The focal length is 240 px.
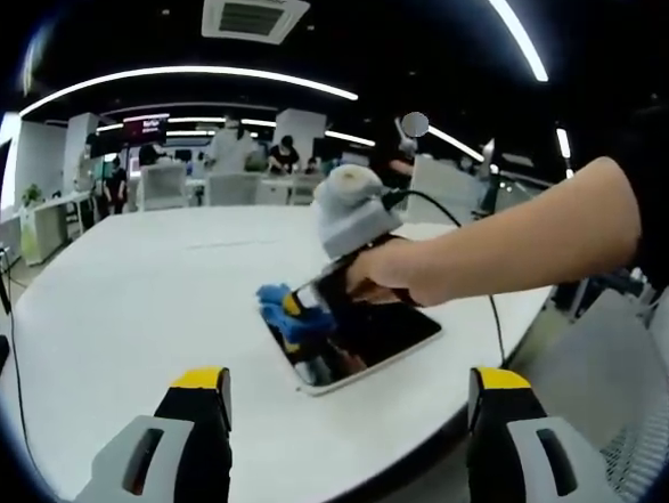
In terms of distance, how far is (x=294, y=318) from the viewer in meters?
0.292

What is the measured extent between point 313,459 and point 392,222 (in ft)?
0.704

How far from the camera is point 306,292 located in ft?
0.821

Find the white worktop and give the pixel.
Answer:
(137,303)

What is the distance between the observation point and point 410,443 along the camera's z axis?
152 mm

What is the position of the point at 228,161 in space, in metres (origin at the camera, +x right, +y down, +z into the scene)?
(-1.058, -0.902, 2.142)

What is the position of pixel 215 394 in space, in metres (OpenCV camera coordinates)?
(-0.049, 0.056, 0.077)

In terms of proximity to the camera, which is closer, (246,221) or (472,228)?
(472,228)

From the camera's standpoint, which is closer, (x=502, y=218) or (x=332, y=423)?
(x=502, y=218)

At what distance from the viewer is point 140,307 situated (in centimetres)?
26.9

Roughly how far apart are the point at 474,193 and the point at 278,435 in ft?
5.889

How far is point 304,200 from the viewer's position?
3.348m

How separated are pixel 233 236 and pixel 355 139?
5313 millimetres

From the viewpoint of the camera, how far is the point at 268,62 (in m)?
3.209

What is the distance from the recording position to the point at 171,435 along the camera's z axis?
0.047 metres

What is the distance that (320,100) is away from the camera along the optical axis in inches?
199.68

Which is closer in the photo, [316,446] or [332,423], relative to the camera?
[316,446]

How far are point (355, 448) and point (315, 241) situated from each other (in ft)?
1.902
